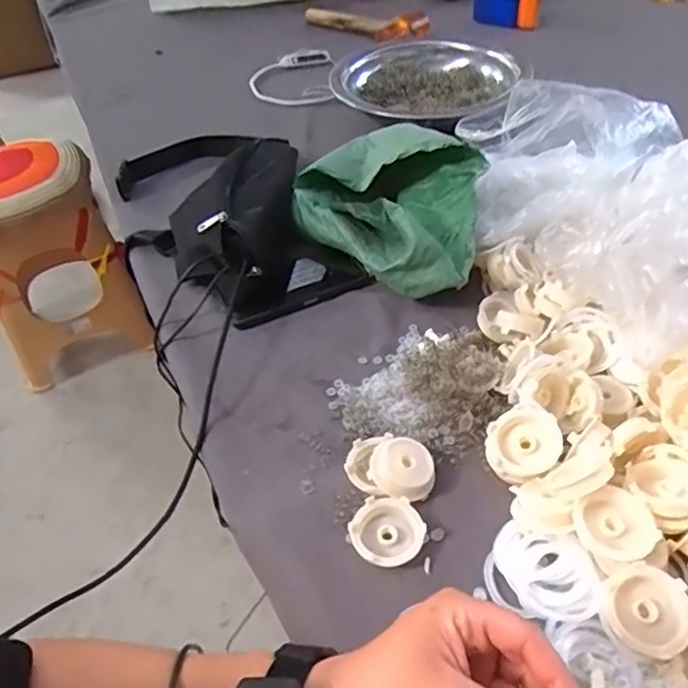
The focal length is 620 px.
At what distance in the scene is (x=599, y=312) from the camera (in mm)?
581

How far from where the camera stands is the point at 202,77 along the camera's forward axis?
4.137ft

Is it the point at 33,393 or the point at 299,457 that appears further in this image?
the point at 33,393

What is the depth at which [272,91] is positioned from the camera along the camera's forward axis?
3.891 ft

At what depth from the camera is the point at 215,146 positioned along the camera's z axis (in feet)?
3.16

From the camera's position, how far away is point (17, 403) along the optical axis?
1570 mm

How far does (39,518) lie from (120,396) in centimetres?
44.9

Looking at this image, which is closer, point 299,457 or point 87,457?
point 299,457

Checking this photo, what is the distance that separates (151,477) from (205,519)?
0.15 metres

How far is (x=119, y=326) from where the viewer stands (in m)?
1.63

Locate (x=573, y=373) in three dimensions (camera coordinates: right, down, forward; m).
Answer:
(0.198, 0.025, 0.533)

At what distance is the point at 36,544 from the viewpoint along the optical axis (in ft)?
4.29

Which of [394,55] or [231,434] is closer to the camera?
[231,434]

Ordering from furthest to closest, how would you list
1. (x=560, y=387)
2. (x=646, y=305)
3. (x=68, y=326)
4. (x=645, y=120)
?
1. (x=68, y=326)
2. (x=645, y=120)
3. (x=560, y=387)
4. (x=646, y=305)

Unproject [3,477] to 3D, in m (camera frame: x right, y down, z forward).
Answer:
(-0.792, 0.309, 1.430)

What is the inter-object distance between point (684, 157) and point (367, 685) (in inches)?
22.80

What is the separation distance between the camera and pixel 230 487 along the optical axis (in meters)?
0.54

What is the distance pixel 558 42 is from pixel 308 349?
3.097ft

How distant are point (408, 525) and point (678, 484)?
0.20 m

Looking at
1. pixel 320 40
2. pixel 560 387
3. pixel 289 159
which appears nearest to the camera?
pixel 560 387

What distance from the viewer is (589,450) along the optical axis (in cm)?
47.0

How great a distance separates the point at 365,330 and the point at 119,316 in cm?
113.7

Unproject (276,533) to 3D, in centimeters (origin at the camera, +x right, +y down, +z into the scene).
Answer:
(-5.6, 15.7, 50.9)
